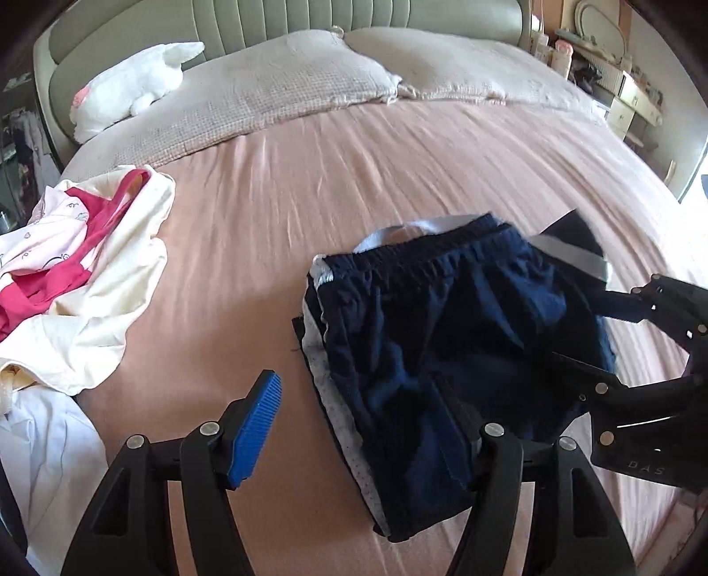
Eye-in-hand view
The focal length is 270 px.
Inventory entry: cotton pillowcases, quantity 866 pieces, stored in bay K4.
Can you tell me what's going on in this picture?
Black robotic grippers are reaching over a bed, around a dark navy garment with a pale side stripe, with more clothes piled at the left and pillows by the headboard.

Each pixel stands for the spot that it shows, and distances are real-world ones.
Let me check the distance from the spot at 466,307 to the spot at 468,178.
Approximately 15.3 cm

I need the actual distance from the pillows at 282,84 to the pink bed sheet at 310,186, not the on-screen one.
Approximately 19.9 cm

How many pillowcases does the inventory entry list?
866 pieces

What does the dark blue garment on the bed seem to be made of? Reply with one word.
Fabric

Need depth of the pink bed sheet at 310,186 from the camera.
Approximately 21.9 cm

